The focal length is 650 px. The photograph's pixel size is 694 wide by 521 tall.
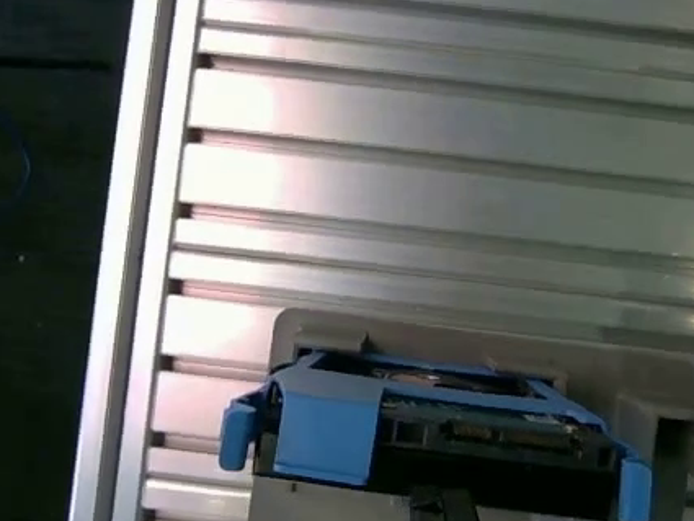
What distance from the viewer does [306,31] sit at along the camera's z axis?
344 millimetres

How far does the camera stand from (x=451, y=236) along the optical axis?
0.33m

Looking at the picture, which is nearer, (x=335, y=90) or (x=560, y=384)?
(x=560, y=384)

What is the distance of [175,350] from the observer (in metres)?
0.34

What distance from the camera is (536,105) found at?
13.00 inches

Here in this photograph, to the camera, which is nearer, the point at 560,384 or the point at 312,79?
the point at 560,384

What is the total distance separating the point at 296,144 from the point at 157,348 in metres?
0.13

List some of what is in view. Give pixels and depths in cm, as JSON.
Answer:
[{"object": "glossy blue plastic caddy", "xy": [324, 423], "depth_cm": 17.6}]

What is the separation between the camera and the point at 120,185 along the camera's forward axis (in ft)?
1.14

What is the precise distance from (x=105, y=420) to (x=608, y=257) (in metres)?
0.27

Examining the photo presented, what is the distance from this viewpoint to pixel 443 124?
1.096 ft

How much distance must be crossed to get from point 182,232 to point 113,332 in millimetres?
62

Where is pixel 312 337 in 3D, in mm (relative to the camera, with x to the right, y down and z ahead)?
(-15, 35, 297)

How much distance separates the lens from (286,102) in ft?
1.12

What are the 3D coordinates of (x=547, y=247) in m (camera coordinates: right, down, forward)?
(0.104, -0.007, 0.328)

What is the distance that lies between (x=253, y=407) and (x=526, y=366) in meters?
0.18

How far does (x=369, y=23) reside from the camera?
0.34 metres

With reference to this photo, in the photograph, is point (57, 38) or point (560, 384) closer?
point (560, 384)
